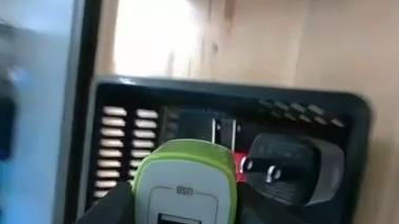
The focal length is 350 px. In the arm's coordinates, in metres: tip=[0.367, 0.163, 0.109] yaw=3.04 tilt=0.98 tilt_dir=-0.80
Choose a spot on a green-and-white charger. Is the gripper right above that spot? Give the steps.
Green-and-white charger: pixel (185, 203)
Spot straight below the gripper: (184, 204)
Gap right in the image: about 0.012 m
Gap up in the image: about -0.001 m
Image right, in the arm's axes = (cos(yaw), sin(yaw)) = (cos(3.04), sin(3.04)) = (-0.995, 0.101)
Image up, in the arm's axes = (-sin(yaw), cos(yaw)) = (-0.101, -0.995)
Move = gap right * image right + gap up * image up = 0.012 * (-0.995, 0.101) + (-0.001) * (-0.101, -0.995) = (-0.012, 0.002) m
Goal = tip + move = (0.367, 0.163) + (-0.012, 0.002) = (0.355, 0.165) m
Length of the move = sqrt((-0.012)^2 + 0.002^2) = 0.012 m
Lined up (within 0.02 m)? 0.012 < 0.02, so yes
